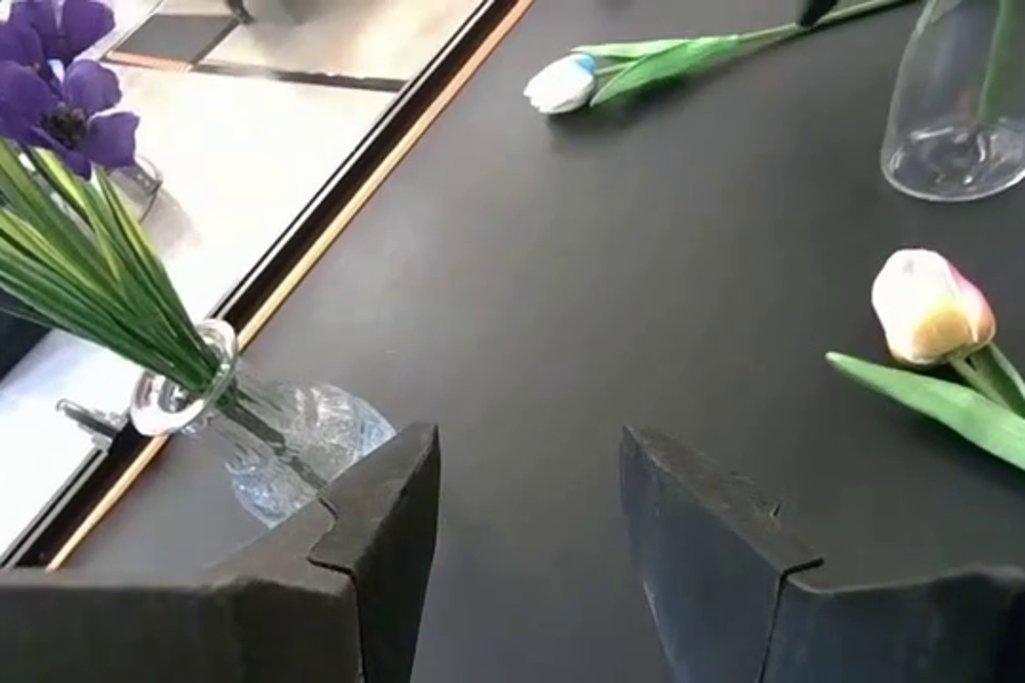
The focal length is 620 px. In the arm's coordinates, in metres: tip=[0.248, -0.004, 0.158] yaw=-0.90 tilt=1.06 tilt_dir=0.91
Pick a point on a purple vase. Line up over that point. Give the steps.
Purple vase: at (278, 446)
Where the gripper would land: (686, 646)
Offset right in the image ≈ -0.133 m
Offset up in the image ≈ 0.069 m
Image right, in the arm's axes = (cos(yaw), sin(yaw)) = (cos(-0.90), sin(-0.90)) = (0.622, -0.783)
Image up, in the arm's axes = (-sin(yaw), cos(yaw)) = (0.783, 0.622)
Move = offset right × image right + offset up × image up = -0.133 × (0.622, -0.783) + 0.069 × (0.783, 0.622) = (-0.029, 0.147) m
Target = tip + move = (0.248, -0.004) + (-0.029, 0.147) = (0.219, 0.143) m
Distance to move = √((-0.029)² + 0.147²) = 0.150 m
Lined up to begin with (within 0.02 m)? 0.150 ≥ 0.02, so no
